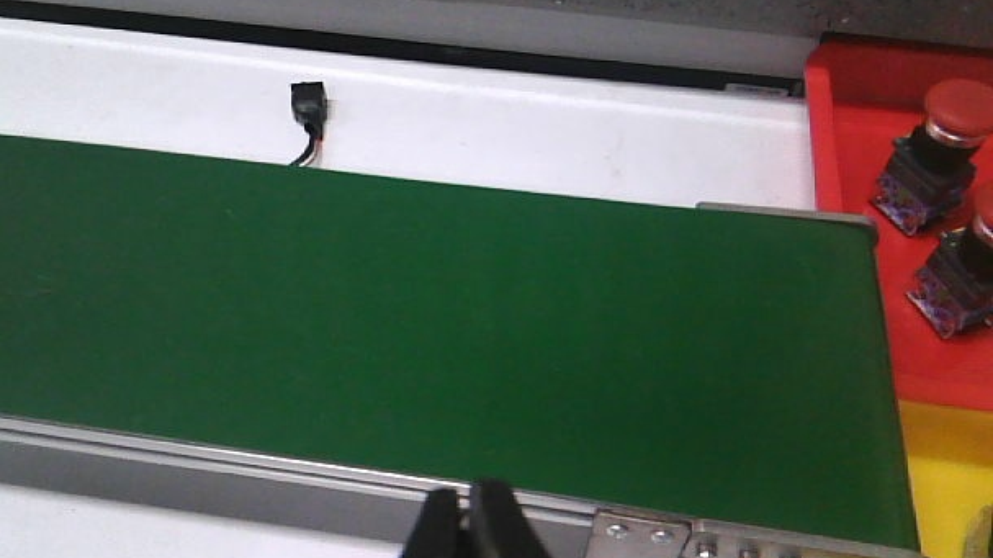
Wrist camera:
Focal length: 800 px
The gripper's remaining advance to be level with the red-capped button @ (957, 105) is 303 millimetres.
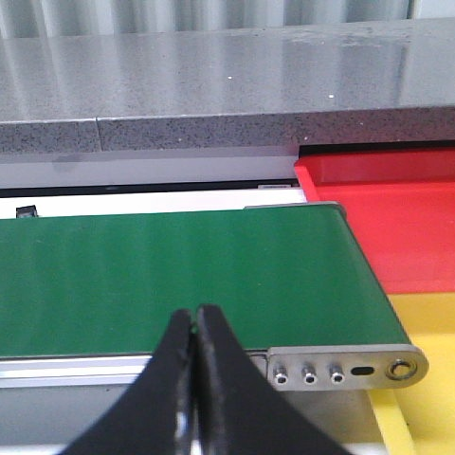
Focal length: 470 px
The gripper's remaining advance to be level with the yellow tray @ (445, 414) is 121 millimetres.
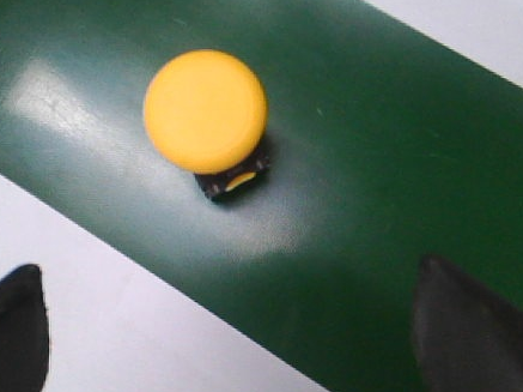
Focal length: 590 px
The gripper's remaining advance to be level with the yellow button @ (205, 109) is 69 millimetres.
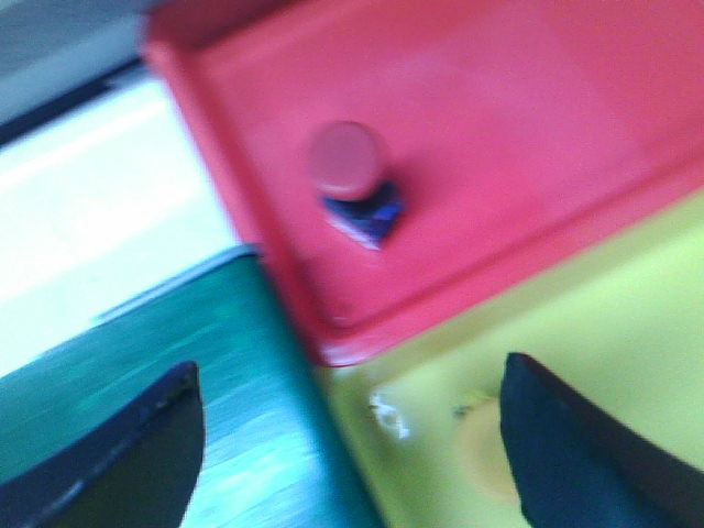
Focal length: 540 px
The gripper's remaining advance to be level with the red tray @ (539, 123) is 229 millimetres.
